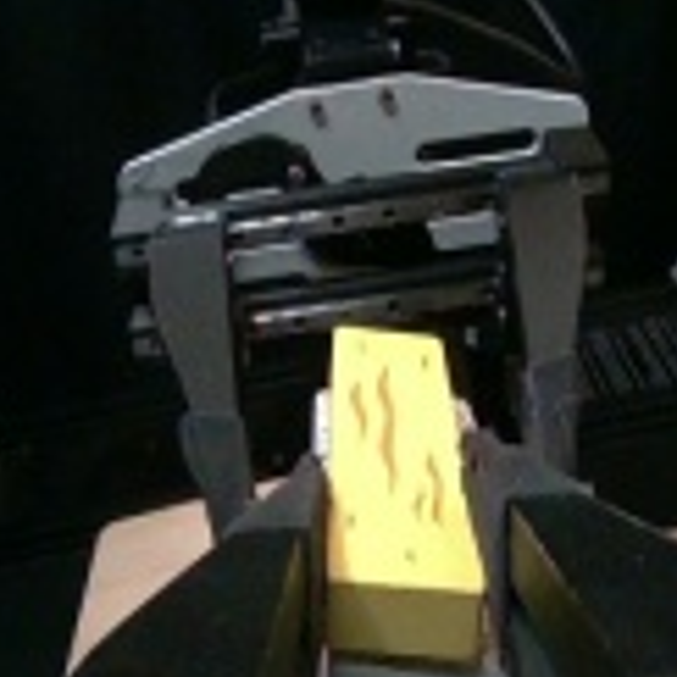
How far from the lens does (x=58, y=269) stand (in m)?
0.898

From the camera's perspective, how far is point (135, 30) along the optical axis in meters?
0.849

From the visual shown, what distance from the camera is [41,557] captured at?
710mm

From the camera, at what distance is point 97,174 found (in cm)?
88.1

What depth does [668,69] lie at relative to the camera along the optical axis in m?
0.850

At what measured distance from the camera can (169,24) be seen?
84.8 cm

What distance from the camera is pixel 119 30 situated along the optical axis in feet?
2.784

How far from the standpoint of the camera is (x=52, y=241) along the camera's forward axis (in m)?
0.892

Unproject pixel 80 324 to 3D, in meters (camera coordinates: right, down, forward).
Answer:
(-0.264, -0.011, 0.906)

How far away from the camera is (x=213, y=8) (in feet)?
2.782
